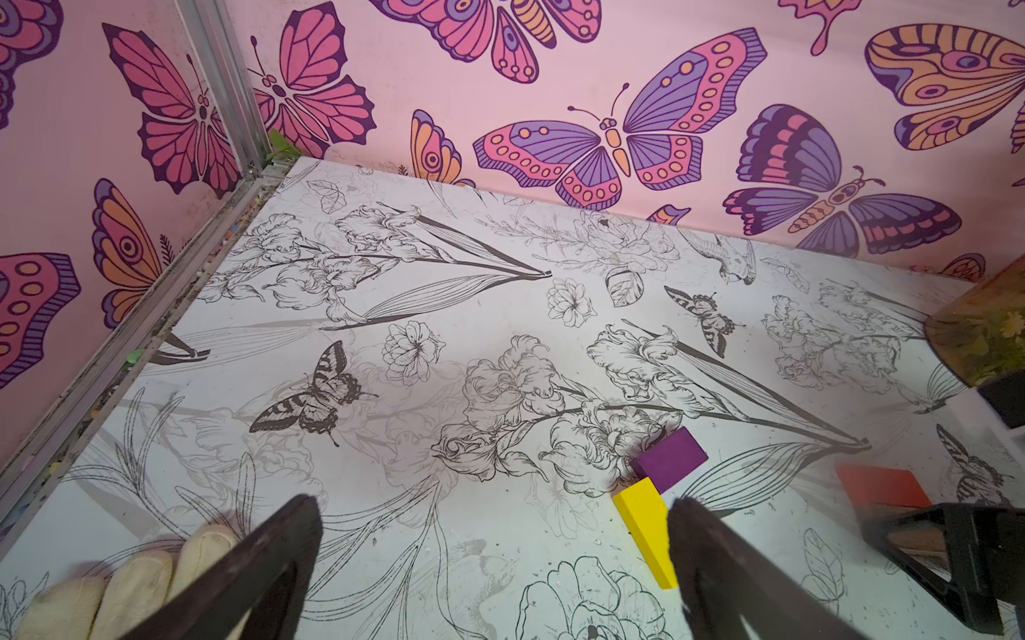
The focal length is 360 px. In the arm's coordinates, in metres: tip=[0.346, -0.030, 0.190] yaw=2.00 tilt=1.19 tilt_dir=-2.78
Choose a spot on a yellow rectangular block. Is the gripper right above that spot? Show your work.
Yellow rectangular block: pixel (642, 508)
Spot straight below the gripper: (451, 592)
Error right in the picture: about 0.137 m
Error up in the picture: about 0.046 m
Picture right, in the arm's axes = (cos(yaw), sin(yaw)) = (cos(2.00), sin(2.00)) = (-0.416, 0.909)
Picture up, in the arm's axes = (-sin(yaw), cos(yaw)) = (-0.909, -0.416)
Move = error right * picture right + error up * picture up = 0.137 * (-0.416, 0.909) + 0.046 * (-0.909, -0.416) = (-0.099, 0.105) m
Goal = tip + move = (0.346, -0.030) + (-0.099, 0.105) = (0.247, 0.075) m
Distance to move = sqrt((-0.099)^2 + 0.105^2) = 0.144 m
Lined up (within 0.02 m)? 0.144 >= 0.02, so no
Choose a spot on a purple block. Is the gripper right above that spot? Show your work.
Purple block: pixel (678, 454)
Spot straight below the gripper: (451, 592)
Error right in the picture: about 0.179 m
Error up in the picture: about 0.085 m
Picture right, in the arm's axes = (cos(yaw), sin(yaw)) = (cos(2.00), sin(2.00)) = (-0.416, 0.909)
Picture up, in the arm's axes = (-sin(yaw), cos(yaw)) = (-0.909, -0.416)
Move = error right * picture right + error up * picture up = 0.179 * (-0.416, 0.909) + 0.085 * (-0.909, -0.416) = (-0.152, 0.127) m
Goal = tip + move = (0.346, -0.030) + (-0.152, 0.127) = (0.194, 0.097) m
Distance to move = sqrt((-0.152)^2 + 0.127^2) = 0.198 m
Lined up (within 0.02 m)? 0.198 >= 0.02, so no
